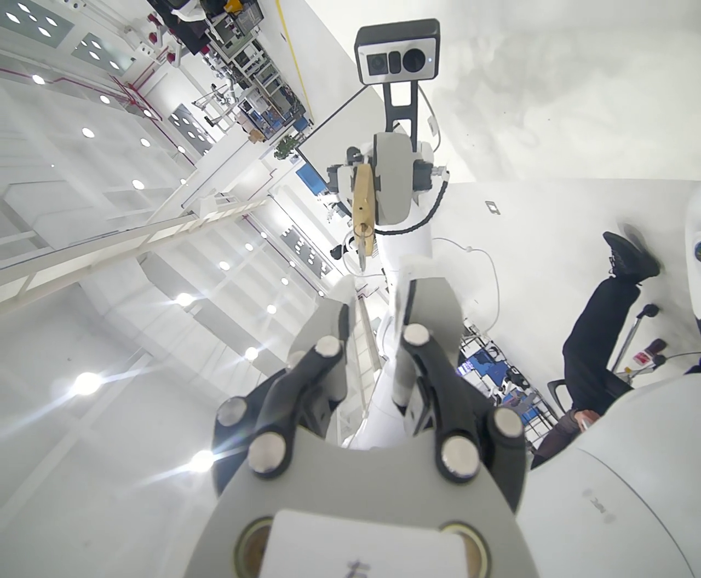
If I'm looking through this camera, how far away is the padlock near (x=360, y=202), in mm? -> ~154 mm
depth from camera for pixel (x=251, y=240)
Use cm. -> ~608.9 cm
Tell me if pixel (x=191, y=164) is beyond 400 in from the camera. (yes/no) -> no
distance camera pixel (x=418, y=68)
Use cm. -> ~22.2 cm
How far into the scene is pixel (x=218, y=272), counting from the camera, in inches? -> ~186.3 in
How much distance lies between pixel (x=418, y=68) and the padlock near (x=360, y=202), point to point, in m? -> ~0.158 m
